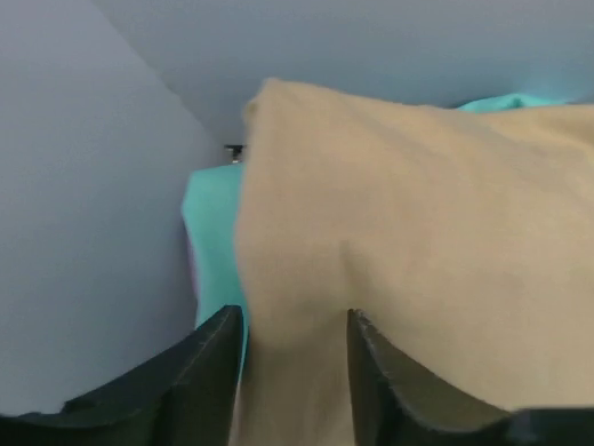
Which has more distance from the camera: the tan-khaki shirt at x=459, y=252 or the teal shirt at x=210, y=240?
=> The teal shirt
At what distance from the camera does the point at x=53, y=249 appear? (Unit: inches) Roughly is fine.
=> Roughly 8 inches
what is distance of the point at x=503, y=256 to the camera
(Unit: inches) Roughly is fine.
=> Roughly 7 inches
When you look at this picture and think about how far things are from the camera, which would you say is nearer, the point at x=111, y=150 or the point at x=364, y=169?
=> The point at x=364, y=169
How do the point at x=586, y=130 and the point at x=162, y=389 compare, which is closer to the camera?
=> The point at x=162, y=389
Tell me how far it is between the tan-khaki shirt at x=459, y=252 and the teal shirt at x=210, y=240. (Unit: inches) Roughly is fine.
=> Roughly 5 inches
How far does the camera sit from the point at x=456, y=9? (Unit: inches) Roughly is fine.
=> Roughly 8 inches
